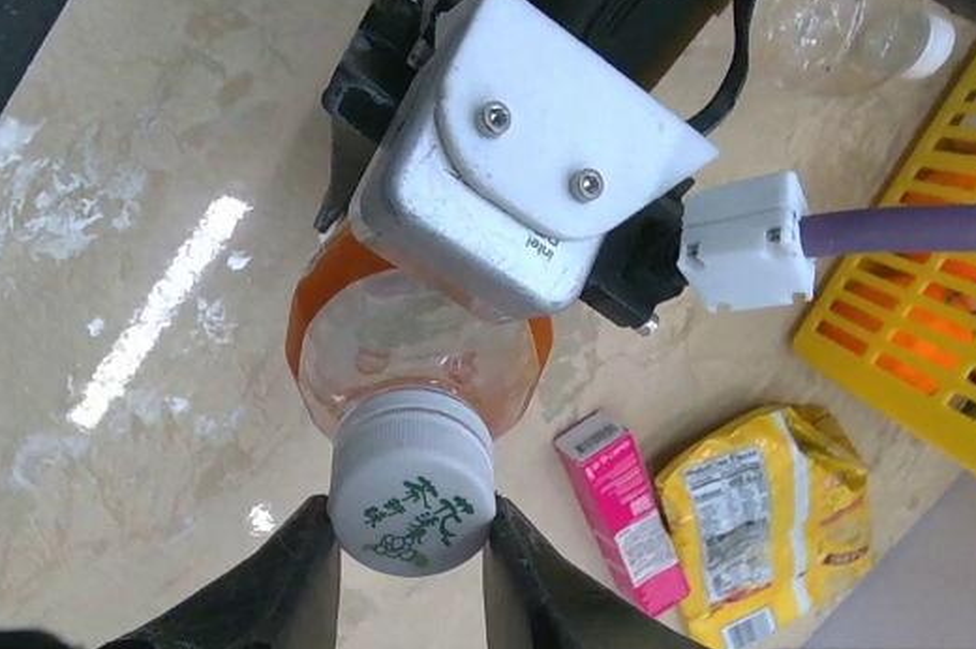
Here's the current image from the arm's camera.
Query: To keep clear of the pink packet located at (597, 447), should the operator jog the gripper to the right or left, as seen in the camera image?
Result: left
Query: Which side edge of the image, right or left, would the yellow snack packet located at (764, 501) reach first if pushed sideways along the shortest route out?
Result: right
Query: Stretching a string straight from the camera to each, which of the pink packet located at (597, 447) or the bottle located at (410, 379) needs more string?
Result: the pink packet
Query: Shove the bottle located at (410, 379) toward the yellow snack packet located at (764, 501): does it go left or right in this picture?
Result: right
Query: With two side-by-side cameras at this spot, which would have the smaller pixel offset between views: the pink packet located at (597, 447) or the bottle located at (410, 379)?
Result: the pink packet
